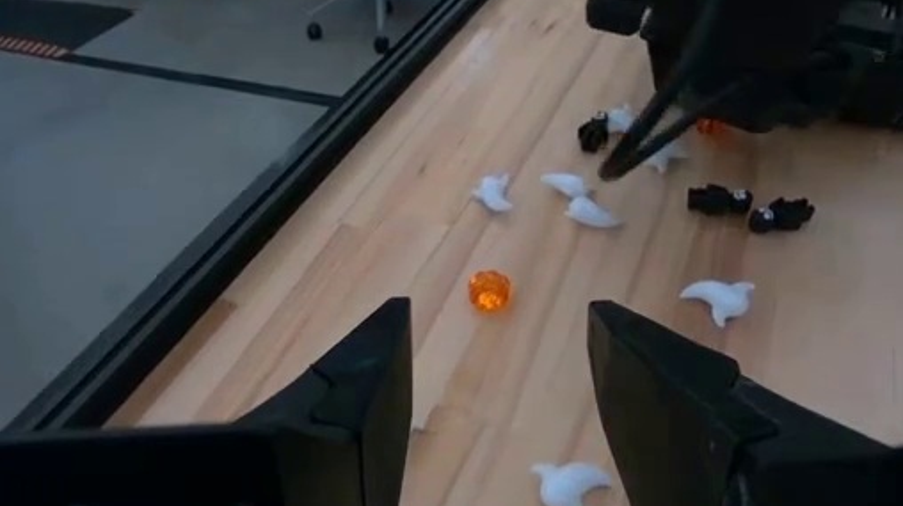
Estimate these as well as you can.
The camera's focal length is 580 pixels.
Is the orange ball near (491, 288) still farther away than 0.4 meters along the line the tool tip is pointing? (Y/N)
N

How far must the end effector travel sideways and vertically to aim directly at the white ghost near (569, 480) in meters? Use signs: + is right and down.
(0.029, 0.122)

gripper pushed 0.051 meters where it points... still short of the white ghost near (569, 480)? (Y/N)
Y

